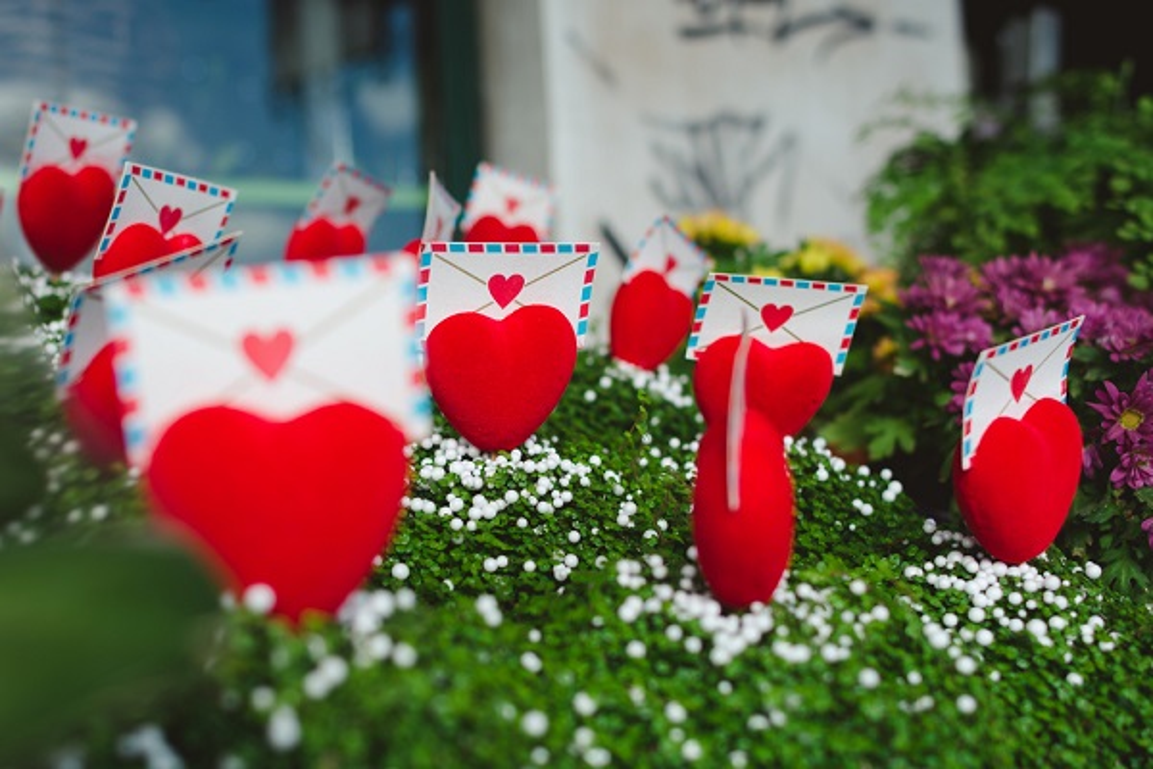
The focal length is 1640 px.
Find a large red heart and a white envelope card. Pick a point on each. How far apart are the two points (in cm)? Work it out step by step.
Large red heart: pixel (283, 496), depth ≈ 56.3 cm
White envelope card: pixel (268, 343), depth ≈ 57.7 cm
Gap across the image ≈ 5.4 cm
Depth gap = 57.7 - 56.3 = 1.4 cm
Distance = sqrt(gap across the image^2 + depth gap^2) = sqrt(5.4^2 + 1.4^2) = 5.6 cm
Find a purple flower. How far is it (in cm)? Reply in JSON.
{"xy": [950, 333], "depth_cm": 94.2}
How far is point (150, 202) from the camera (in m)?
0.81
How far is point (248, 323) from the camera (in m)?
0.57
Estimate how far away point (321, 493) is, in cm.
56.8
